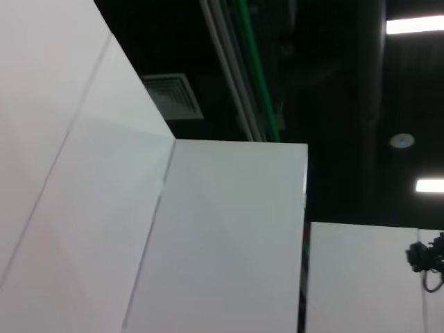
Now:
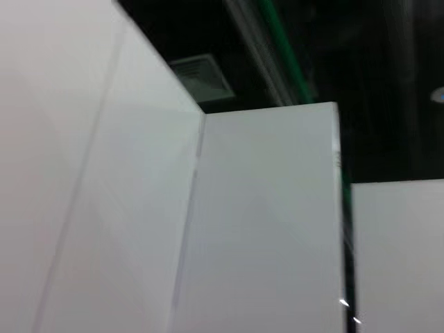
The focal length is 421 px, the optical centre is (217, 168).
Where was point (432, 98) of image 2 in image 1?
[390, 143]
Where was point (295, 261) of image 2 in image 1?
[254, 303]
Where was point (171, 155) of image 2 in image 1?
[137, 179]
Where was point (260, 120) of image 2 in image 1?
[232, 152]
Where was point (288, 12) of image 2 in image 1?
[265, 44]
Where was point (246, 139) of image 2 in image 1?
[216, 169]
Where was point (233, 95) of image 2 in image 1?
[201, 117]
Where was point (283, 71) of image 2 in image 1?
[254, 101]
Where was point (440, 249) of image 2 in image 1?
[391, 299]
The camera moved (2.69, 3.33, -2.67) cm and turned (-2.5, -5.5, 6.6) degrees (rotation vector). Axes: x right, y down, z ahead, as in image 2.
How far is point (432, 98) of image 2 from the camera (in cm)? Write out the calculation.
In image 1: (390, 143)
Lens distortion: small
Without the rotation = (390, 143) rotated by (2.5, 5.5, -6.6) degrees = (435, 100)
Parallax in x = 435 − 432 = 3 px, too small to triangulate
Estimated depth ≈ 456.4 cm
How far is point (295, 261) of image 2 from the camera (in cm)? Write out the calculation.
In image 1: (254, 303)
Lens distortion: small
Without the rotation = (254, 303) rotated by (2.5, 5.5, -6.6) degrees = (309, 277)
Parallax in y = 277 − 261 = 16 px
Pixels from centre = 277 − 168 = 109 px
Depth = (focal length × move down − pixels from centre × move ahead) ÷ parallax = (421 × 3.33 − 109 × (-2.67)) ÷ 16 = (1401.93 − (-291.03)) ÷ 16 = 1692.96 ÷ 16 = 105.8 cm
